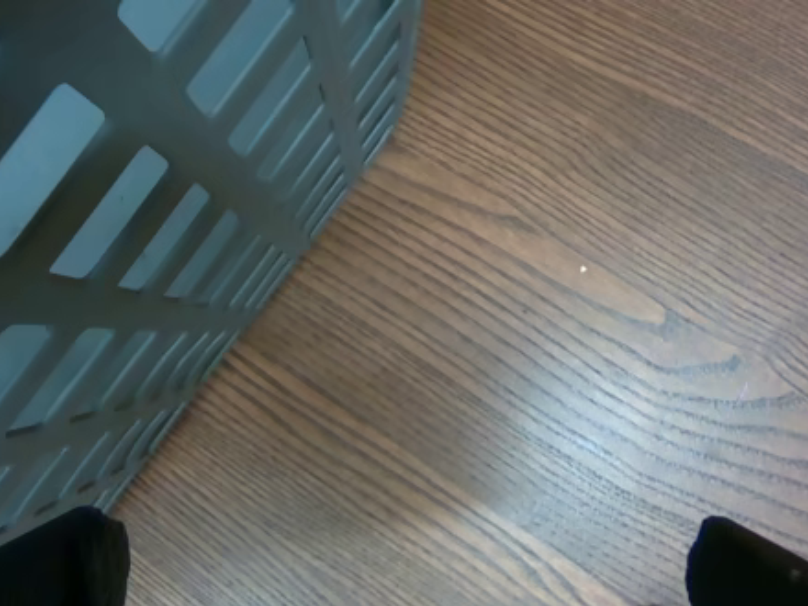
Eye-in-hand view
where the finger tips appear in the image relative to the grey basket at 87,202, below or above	below
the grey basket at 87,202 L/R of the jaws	left
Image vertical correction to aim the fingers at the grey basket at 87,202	up
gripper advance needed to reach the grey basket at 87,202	3 centimetres
